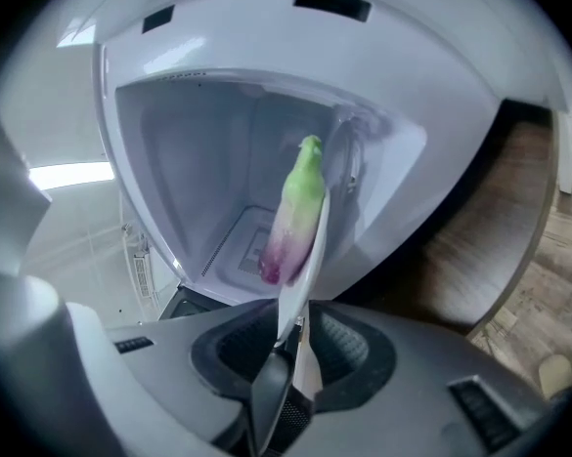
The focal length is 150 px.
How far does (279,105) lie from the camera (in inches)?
9.06

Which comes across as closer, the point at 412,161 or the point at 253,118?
the point at 412,161

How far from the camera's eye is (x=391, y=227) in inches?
2.76

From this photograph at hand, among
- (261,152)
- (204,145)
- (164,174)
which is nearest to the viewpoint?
(164,174)

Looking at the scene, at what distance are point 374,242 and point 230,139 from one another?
260 mm

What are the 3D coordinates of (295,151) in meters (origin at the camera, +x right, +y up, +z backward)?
(0.020, 0.167, -0.298)

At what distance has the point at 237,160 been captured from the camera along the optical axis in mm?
278

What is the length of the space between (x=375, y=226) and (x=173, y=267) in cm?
26.3

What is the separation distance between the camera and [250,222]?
37.8 cm

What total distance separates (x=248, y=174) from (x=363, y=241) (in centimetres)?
32.4

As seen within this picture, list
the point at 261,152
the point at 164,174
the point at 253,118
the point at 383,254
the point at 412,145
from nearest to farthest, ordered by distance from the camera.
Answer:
the point at 412,145 → the point at 383,254 → the point at 164,174 → the point at 253,118 → the point at 261,152

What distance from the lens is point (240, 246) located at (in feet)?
1.072

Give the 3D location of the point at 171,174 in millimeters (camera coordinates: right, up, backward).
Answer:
(-117, 55, -126)

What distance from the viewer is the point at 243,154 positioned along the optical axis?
0.945 feet

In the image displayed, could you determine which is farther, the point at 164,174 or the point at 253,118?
the point at 253,118

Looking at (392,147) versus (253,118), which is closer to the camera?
(392,147)

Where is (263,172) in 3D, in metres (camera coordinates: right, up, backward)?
(-0.055, 0.134, -0.339)

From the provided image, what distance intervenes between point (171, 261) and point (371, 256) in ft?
0.788

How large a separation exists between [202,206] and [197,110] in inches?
5.14

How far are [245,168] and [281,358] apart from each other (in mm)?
375

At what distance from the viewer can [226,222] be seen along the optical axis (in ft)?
1.002

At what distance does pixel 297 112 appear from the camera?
0.776 ft

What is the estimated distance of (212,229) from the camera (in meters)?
0.257
